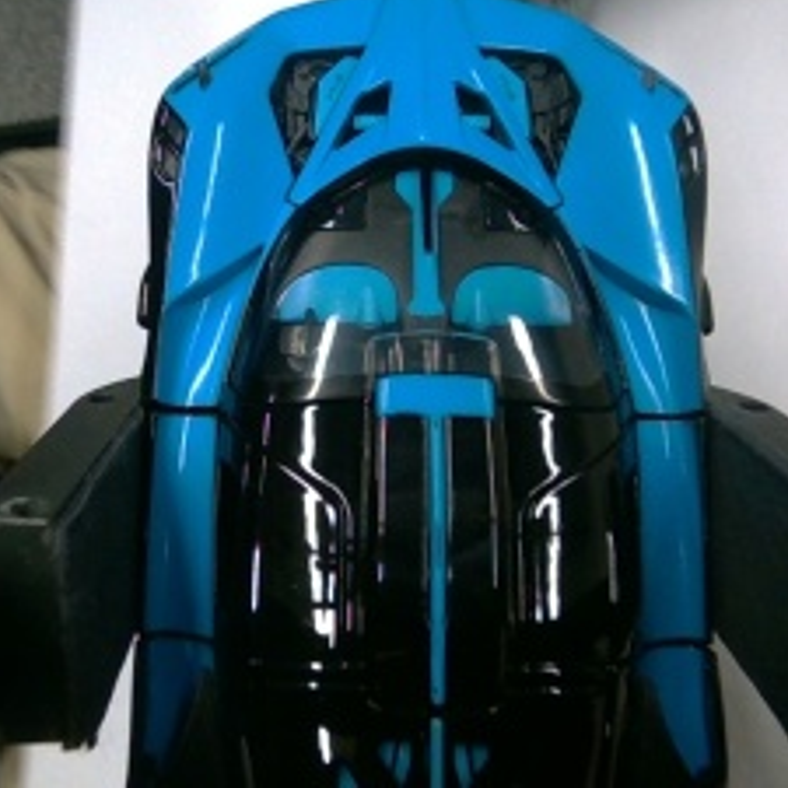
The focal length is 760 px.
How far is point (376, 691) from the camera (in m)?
0.07
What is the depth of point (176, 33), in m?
0.19
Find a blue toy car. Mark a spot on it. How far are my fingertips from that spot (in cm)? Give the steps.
Where the fingertips would meet: at (399, 411), depth: about 11.2 cm
Blue toy car: at (425, 309), depth: about 7.9 cm
Ahead = object depth - fingertip depth = 7.9 - 11.2 = -3.3 cm
Right of the fingertips: about 0.0 cm
Down from the fingertips: about -1.2 cm
Straight-line distance = sqrt(ahead^2 + right^2 + down^2) = sqrt((-3.3)^2 + 0.0^2 + (-1.2)^2) = 3.5 cm
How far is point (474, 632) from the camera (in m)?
0.07
